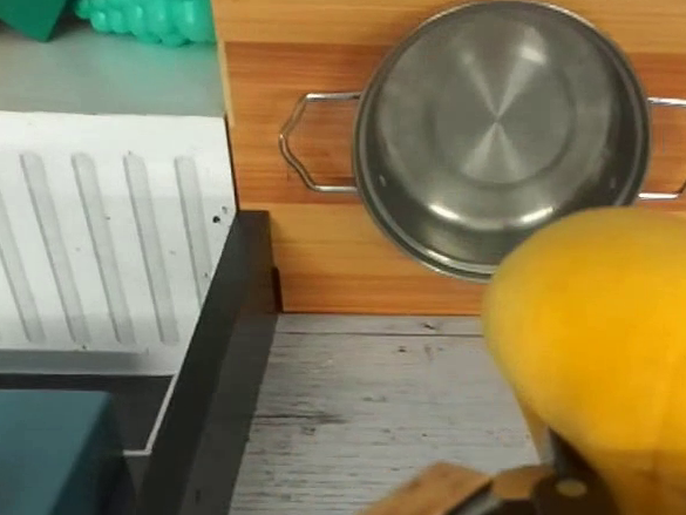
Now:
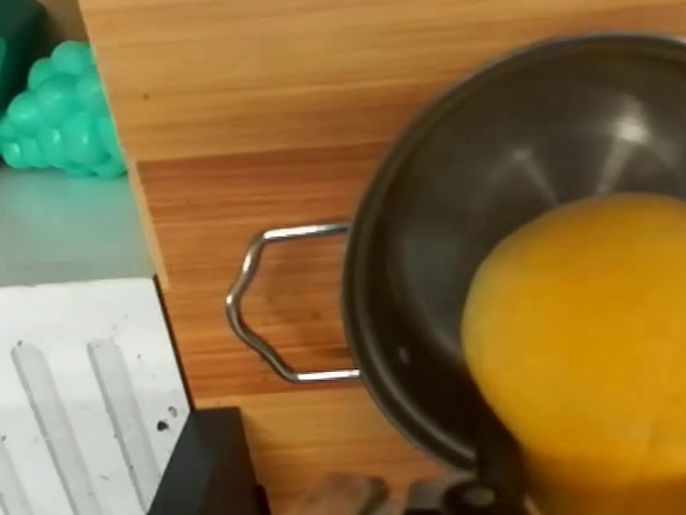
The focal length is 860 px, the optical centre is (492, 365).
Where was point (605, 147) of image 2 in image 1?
[518, 63]
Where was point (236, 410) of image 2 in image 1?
[266, 213]
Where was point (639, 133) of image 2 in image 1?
[538, 57]
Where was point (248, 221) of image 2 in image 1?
[291, 86]
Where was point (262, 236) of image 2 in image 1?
[305, 96]
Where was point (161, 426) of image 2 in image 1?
[215, 219]
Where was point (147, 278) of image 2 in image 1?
[220, 118]
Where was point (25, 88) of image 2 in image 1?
out of view
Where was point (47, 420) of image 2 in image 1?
[139, 209]
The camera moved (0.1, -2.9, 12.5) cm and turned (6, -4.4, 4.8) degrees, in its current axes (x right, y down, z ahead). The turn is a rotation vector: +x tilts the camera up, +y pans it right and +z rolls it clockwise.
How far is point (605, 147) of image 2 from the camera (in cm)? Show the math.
In image 1: (518, 63)
Lens distortion: small
Without the rotation = (518, 63) rotated by (-6, 4.4, -4.8) degrees = (562, 156)
Shift in x = 562 - 605 = -43 px
Pixels from centre = 562 - 492 = 70 px
Depth = (focal length * move right - pixels from centre * move ahead) / shift = (860 * 0.1 - 70 * 12.5) / (-43) = (86 - 875) / (-43) = -789 / (-43) = 18.3 cm
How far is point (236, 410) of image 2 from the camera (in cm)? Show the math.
In image 1: (266, 213)
Lens distortion: small
Without the rotation = (266, 213) rotated by (-6, 4.4, -4.8) degrees = (330, 322)
Shift in x = 330 - 236 = 94 px
Pixels from centre = 330 - 492 = -162 px
Depth = (focal length * move right - pixels from centre * move ahead) / shift = (860 * 0.1 - (-162) * 12.5) / 94 = (86 - (-2025)) / 94 = 2111 / 94 = 22.5 cm
